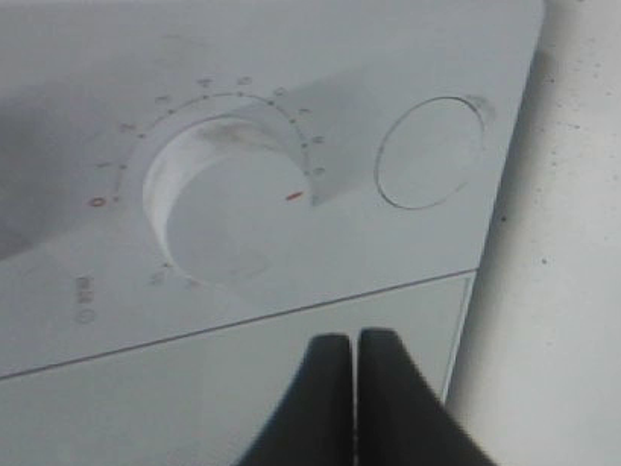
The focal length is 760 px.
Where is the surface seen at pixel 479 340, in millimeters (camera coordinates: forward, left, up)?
(258, -57, -36)

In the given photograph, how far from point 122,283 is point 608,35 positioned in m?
0.141

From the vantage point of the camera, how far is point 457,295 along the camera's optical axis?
233 mm

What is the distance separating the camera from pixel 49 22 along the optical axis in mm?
147

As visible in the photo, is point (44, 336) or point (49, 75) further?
point (44, 336)

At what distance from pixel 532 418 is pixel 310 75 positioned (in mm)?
131

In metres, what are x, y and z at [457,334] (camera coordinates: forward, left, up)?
(0.244, -0.047, -0.032)

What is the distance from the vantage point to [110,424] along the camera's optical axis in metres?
0.210

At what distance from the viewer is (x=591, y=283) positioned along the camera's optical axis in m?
0.210

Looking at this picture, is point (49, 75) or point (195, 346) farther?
point (195, 346)

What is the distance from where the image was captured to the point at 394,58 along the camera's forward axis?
0.180 metres

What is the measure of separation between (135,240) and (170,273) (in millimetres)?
14

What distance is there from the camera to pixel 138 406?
21.0cm

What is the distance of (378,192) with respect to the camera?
20.1 centimetres

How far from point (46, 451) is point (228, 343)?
5.4 centimetres

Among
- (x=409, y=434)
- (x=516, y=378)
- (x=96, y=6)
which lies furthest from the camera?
(x=516, y=378)

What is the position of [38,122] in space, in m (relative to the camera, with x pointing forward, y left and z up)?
(0.157, 0.055, 0.023)

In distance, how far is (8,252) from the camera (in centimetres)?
17.0

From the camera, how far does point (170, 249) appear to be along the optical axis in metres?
0.168

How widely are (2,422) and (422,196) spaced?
122 millimetres

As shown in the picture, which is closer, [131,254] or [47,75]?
[47,75]

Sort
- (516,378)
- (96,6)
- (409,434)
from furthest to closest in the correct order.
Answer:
(516,378) → (96,6) → (409,434)

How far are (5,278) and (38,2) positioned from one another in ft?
0.207
